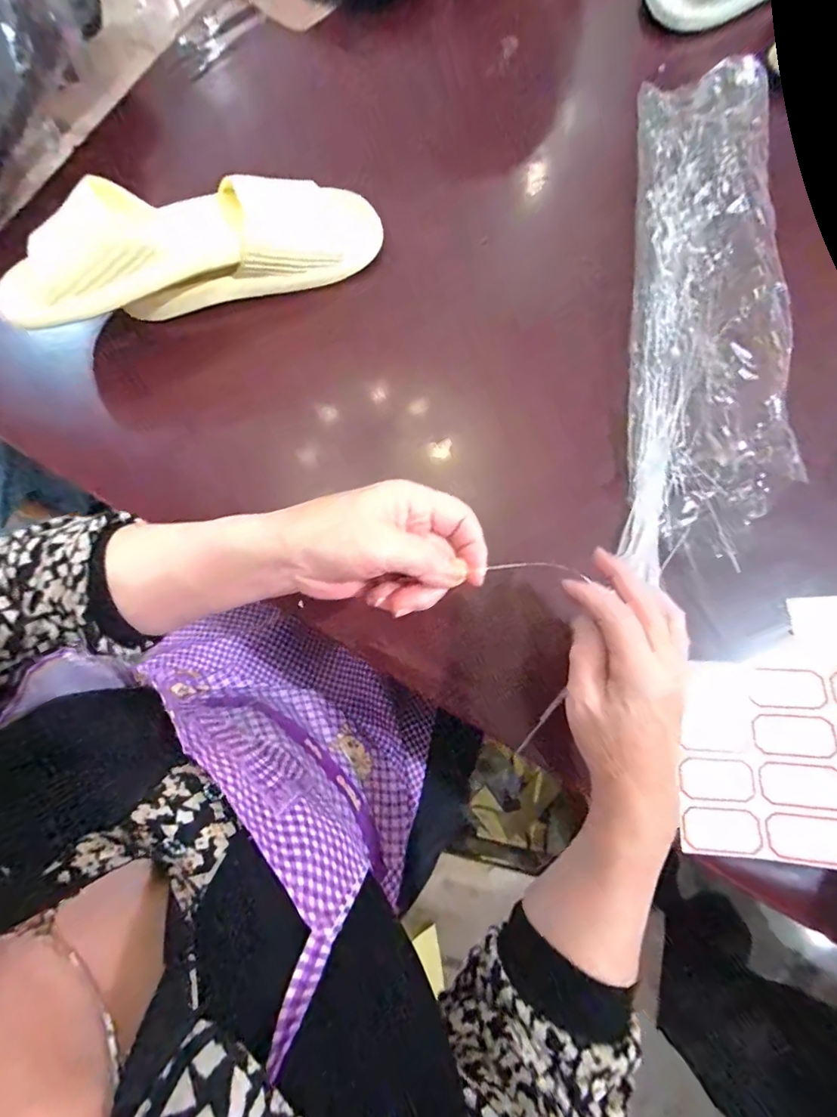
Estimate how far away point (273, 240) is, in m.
0.43
